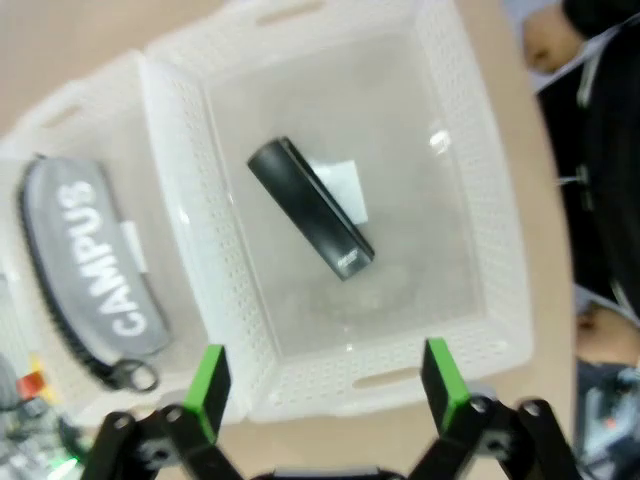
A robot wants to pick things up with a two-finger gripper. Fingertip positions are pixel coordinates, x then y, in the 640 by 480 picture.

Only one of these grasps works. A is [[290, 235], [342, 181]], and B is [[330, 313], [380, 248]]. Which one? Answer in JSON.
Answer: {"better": "A", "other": "slips"}

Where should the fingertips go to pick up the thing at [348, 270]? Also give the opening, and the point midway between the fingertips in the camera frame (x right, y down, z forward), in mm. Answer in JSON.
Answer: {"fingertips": [[288, 229], [343, 187]], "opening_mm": 52, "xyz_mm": [-3, -28, 273]}

